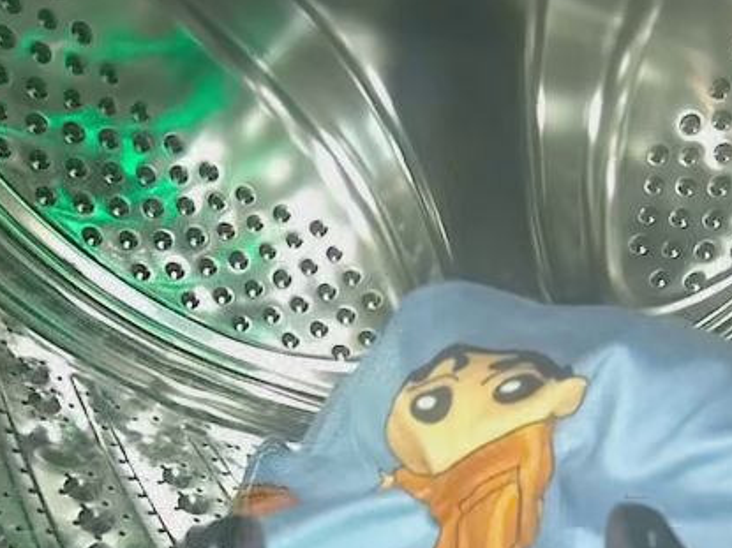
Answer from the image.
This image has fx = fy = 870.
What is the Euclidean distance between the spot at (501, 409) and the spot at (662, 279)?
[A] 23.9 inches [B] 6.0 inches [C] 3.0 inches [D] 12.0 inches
D

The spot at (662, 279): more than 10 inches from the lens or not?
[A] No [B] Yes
B

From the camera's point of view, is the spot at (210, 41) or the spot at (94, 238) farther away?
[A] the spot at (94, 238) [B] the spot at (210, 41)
A

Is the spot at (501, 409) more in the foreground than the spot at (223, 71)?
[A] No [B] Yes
B

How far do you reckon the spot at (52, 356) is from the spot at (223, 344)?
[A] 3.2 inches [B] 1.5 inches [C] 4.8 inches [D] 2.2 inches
A

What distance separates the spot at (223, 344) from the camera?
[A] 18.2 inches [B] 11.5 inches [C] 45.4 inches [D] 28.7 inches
A

